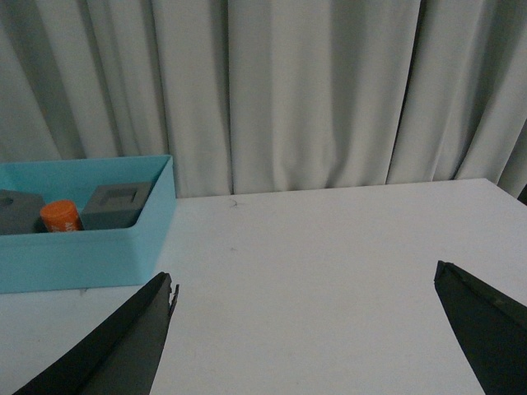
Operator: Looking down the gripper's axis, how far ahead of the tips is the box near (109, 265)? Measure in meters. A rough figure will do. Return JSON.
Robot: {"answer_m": 0.26}
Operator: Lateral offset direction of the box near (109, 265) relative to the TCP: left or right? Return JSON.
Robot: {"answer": "left"}
